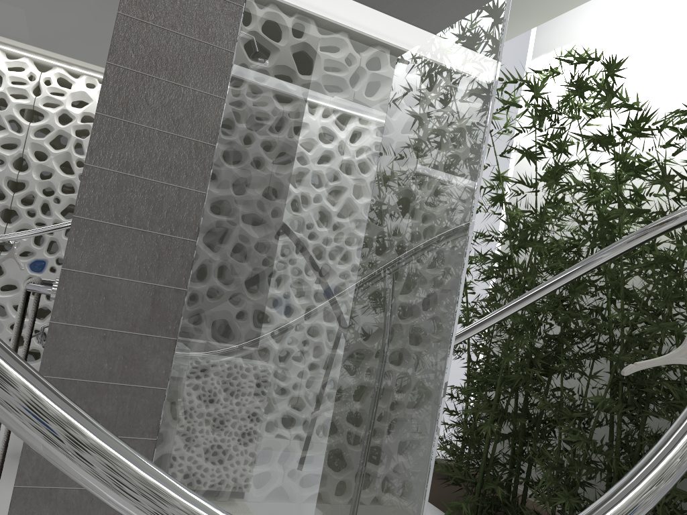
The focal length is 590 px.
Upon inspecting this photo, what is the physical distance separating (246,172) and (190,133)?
181mm

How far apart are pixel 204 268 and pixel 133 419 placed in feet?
1.41

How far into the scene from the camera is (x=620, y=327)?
420cm

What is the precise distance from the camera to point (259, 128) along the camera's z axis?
168 cm

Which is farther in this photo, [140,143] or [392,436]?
[392,436]

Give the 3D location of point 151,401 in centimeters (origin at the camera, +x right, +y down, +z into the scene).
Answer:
(-50, 38, 156)

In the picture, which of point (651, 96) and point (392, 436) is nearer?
point (392, 436)

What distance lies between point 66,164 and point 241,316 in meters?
5.56

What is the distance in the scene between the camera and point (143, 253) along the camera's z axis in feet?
5.08

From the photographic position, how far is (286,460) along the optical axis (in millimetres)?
1718

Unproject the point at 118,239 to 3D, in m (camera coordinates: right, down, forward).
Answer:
(-0.58, -0.05, 1.52)

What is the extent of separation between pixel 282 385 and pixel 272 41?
0.99m

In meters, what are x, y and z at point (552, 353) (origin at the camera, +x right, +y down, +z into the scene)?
(1.62, 0.75, 4.62)

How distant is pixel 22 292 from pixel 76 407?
1.18 m

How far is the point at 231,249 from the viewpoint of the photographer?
1647mm

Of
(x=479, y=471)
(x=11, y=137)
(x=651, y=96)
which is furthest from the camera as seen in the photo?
(x=11, y=137)

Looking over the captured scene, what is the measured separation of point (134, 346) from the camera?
5.05 ft

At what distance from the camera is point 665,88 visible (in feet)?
16.1

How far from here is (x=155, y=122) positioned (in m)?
1.56

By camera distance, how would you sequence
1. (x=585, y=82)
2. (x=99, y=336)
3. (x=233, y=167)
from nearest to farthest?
(x=99, y=336)
(x=233, y=167)
(x=585, y=82)

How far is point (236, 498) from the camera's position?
166 cm

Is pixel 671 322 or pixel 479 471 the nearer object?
pixel 671 322

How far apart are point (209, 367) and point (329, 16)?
3.53ft
